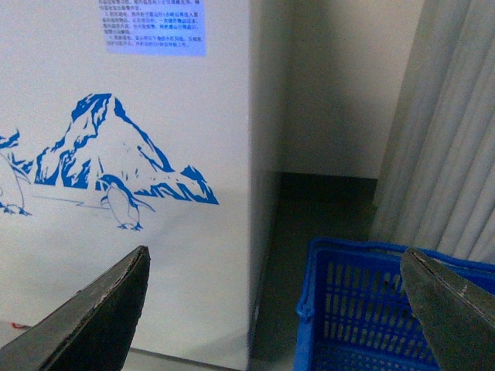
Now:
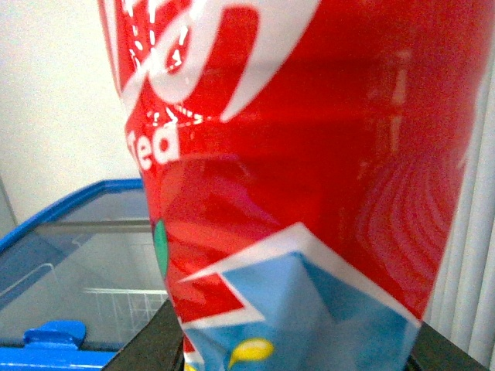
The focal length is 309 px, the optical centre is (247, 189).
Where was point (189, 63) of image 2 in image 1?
out of view
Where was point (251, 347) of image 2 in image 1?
out of view
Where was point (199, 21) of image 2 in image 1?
out of view
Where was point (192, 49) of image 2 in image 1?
out of view
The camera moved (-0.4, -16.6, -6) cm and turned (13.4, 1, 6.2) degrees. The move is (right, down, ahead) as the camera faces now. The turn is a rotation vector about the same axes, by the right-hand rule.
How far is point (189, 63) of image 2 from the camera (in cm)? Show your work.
Same point in image 1: out of view, so can't triangulate
Depth ≈ 5.5 cm
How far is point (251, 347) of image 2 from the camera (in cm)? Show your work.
Same point in image 1: out of view, so can't triangulate
Depth ≈ 6.0 cm
